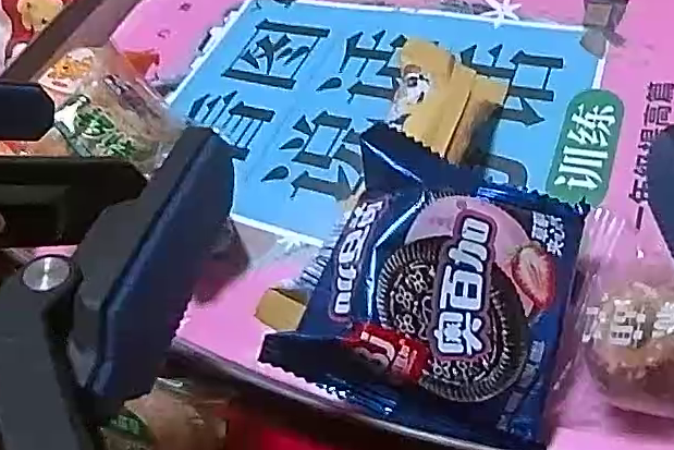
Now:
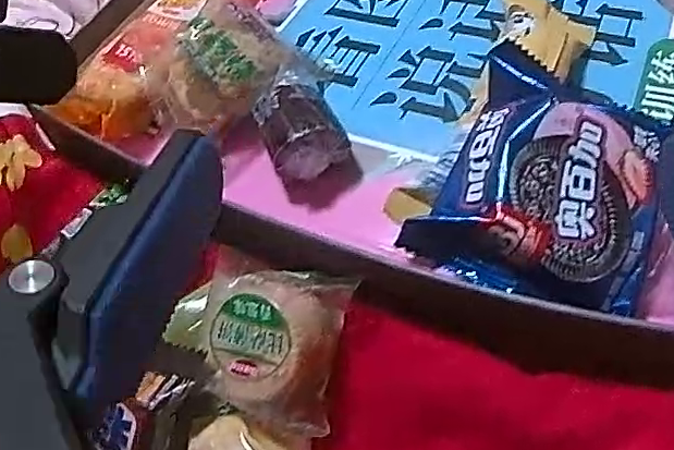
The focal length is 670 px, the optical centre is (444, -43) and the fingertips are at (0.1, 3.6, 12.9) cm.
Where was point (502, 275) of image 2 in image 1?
[379, 393]
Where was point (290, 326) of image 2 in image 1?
[158, 441]
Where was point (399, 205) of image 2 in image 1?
[272, 309]
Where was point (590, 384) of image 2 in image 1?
out of view
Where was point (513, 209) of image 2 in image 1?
[380, 328]
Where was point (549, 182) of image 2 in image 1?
[425, 292]
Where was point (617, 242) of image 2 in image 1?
[512, 355]
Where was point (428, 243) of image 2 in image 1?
[294, 360]
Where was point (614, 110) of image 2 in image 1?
[510, 196]
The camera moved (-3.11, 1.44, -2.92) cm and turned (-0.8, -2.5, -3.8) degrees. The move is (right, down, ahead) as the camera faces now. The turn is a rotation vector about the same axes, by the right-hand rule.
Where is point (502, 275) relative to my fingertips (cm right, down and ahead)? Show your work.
In image 1: (379, 393)
Lens distortion: too large to triangulate
Depth by eye ≈ 16.3 cm
Right of the camera ≈ 1.5 cm
Down from the camera ≈ 8.4 cm
From the fingertips = (right, down, depth) − fingertips = (1.5, 8.4, 16.3) − (0.1, 3.6, 12.9) = (1.4, 4.8, 3.4) cm
Is that point where the fingertips would close? no
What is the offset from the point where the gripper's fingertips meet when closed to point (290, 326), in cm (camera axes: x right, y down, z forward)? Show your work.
In image 1: (158, 441)
Lens distortion: too large to triangulate
Depth by eye ≈ 15.4 cm
Right of the camera ≈ -4.1 cm
Down from the camera ≈ 9.7 cm
From the fingertips = (right, down, depth) − fingertips = (-4.1, 9.7, 15.4) − (0.1, 3.6, 12.9) = (-4.2, 6.1, 2.5) cm
Is that point where the fingertips would close? no
